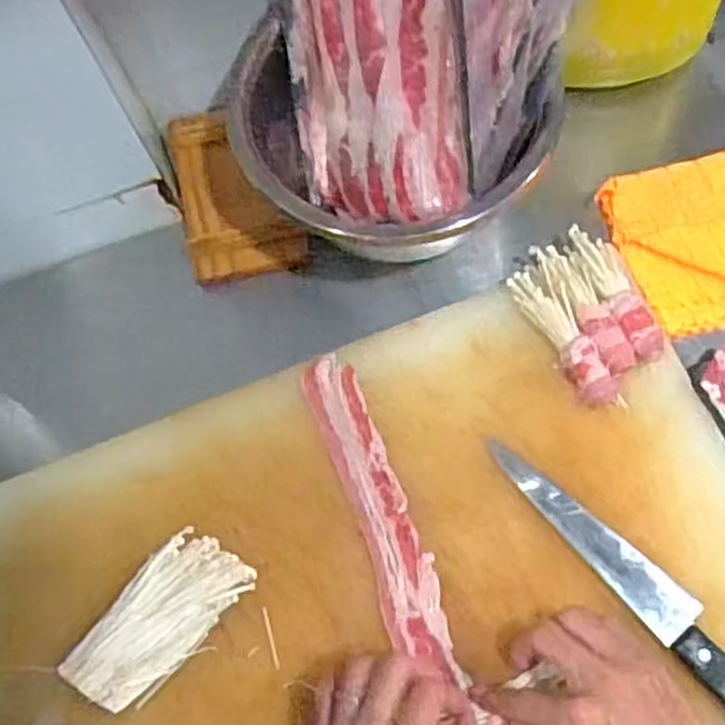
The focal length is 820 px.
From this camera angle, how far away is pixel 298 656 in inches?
22.43

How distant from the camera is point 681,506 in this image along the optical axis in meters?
0.58

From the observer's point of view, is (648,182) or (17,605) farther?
(648,182)

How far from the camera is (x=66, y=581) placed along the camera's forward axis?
1.941 ft

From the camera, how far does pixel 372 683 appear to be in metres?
0.49

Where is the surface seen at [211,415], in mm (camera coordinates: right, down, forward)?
(-115, 41, 641)

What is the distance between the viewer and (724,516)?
0.57 m

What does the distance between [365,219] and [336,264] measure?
0.190ft

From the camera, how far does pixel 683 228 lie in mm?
669

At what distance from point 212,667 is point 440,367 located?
27.2 centimetres

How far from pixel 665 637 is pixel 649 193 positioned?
35.9 cm

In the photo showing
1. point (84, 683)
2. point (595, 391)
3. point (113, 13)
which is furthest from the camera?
point (113, 13)

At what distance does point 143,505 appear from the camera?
2.013 ft

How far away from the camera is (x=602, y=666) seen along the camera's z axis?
18.83 inches

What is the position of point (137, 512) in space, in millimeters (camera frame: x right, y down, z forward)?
(-163, 110, 612)

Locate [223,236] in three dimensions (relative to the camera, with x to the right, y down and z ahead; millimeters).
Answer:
(-116, -106, 711)

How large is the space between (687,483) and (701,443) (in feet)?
0.10

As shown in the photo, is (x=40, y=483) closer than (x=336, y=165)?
Yes

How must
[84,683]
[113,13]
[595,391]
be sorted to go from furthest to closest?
1. [113,13]
2. [595,391]
3. [84,683]

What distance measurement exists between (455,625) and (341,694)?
0.11m

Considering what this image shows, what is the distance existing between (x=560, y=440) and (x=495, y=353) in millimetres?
85

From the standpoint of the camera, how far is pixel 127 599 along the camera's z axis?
57.0 cm

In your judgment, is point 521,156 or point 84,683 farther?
point 521,156
